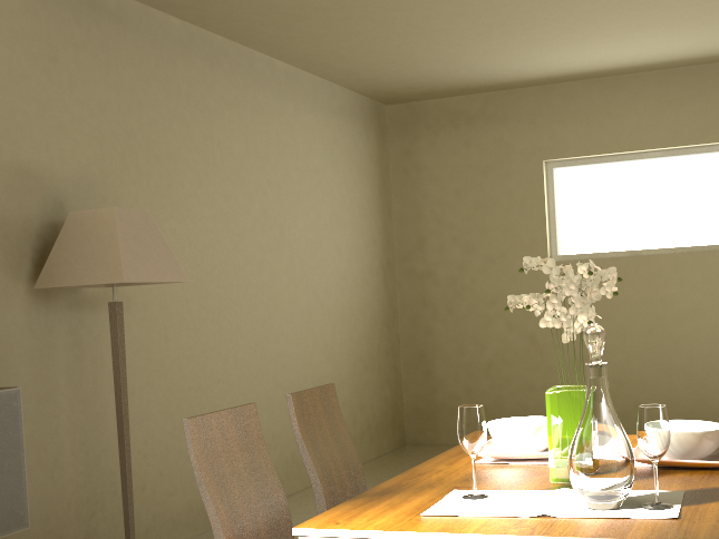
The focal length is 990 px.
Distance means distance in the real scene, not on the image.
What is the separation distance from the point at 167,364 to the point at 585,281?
3.44 meters

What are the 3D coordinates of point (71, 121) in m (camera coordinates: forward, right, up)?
(5.00, -1.40, 0.72)

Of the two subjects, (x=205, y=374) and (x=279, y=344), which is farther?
(x=279, y=344)

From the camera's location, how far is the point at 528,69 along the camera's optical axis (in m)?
7.57

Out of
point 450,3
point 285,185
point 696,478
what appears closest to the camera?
point 696,478

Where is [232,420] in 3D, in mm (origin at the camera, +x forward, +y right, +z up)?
(2841, -362, -432)

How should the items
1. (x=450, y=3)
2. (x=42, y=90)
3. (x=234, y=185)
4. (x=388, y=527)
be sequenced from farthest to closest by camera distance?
(x=234, y=185) > (x=450, y=3) > (x=42, y=90) > (x=388, y=527)

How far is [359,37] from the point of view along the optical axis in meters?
6.46

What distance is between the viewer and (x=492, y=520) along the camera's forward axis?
220 centimetres

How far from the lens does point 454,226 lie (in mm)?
8476

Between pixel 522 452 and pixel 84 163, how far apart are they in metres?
3.05

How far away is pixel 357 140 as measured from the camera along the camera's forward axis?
8.11m

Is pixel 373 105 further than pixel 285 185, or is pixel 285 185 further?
pixel 373 105

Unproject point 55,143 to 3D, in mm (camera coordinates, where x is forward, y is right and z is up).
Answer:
(4879, -1448, 601)

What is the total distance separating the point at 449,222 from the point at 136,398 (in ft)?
12.8

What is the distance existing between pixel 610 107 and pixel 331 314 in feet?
9.24

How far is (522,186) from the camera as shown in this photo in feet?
27.0

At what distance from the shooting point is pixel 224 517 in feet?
8.64

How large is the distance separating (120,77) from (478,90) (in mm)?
3704

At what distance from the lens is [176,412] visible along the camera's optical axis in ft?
18.4

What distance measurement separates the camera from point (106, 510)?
5.00 meters

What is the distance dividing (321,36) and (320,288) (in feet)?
6.15
